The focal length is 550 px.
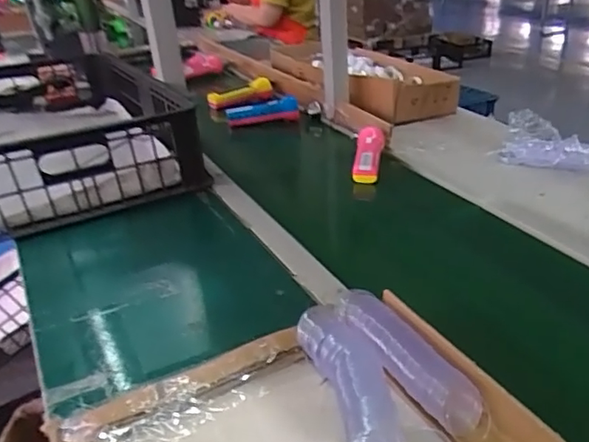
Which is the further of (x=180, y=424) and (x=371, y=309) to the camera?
(x=371, y=309)

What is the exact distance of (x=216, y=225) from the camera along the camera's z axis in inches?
34.04

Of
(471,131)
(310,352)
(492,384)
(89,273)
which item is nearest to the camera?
(492,384)

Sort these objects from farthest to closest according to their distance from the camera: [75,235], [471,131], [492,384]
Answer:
[471,131], [75,235], [492,384]

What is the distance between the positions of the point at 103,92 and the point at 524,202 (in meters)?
1.04

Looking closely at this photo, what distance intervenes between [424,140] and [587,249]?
502 mm

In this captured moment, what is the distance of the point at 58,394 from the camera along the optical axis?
0.56 m

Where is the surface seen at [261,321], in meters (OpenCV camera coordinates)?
(-0.036, 0.115, 0.621)

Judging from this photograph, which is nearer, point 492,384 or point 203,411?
point 492,384

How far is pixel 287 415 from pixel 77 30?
4.252ft

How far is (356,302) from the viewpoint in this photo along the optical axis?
580mm

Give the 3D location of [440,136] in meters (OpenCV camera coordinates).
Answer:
(0.312, -0.178, 1.164)

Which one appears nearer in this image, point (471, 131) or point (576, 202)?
point (576, 202)

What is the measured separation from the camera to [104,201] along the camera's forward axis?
3.033 feet

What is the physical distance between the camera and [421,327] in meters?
0.52

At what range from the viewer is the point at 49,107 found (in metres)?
1.49

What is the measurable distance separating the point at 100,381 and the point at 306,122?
0.91 meters

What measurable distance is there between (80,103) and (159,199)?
0.66 meters

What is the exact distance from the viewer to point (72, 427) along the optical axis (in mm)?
509

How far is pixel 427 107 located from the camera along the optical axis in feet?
4.18

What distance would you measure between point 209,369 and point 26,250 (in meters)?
0.42

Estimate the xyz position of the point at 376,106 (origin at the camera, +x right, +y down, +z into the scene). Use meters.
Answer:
(0.195, -0.263, 1.309)

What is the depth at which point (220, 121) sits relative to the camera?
4.913 feet
